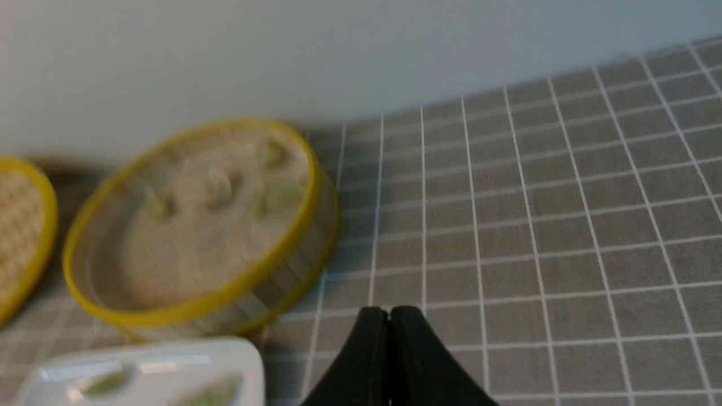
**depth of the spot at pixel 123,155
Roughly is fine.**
Looks like 64 centimeters.

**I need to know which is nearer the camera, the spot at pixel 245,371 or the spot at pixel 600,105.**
The spot at pixel 245,371 is the nearer one.

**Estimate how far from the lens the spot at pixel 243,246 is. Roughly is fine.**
I'd say 43 centimeters.

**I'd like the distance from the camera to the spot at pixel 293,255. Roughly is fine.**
The spot at pixel 293,255 sits about 40 centimeters away.

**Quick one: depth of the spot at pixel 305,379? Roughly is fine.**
That's 39 centimeters.

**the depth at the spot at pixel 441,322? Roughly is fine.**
The spot at pixel 441,322 sits about 39 centimeters away.

